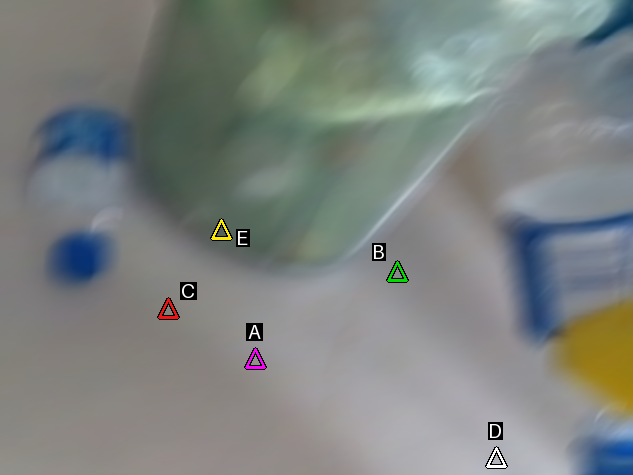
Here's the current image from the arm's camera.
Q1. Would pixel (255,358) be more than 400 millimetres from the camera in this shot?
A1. Yes

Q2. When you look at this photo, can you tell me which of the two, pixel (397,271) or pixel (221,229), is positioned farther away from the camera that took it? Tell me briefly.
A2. From the camera's viewpoint, the farther of pixel (397,271) and pixel (221,229) is pixel (397,271).

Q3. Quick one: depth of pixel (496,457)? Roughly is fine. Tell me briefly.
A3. The z-distance from the camera to pixel (496,457) is 590 millimetres.

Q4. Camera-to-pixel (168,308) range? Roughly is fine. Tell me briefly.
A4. In this image, the depth of pixel (168,308) is roughly 545 millimetres.

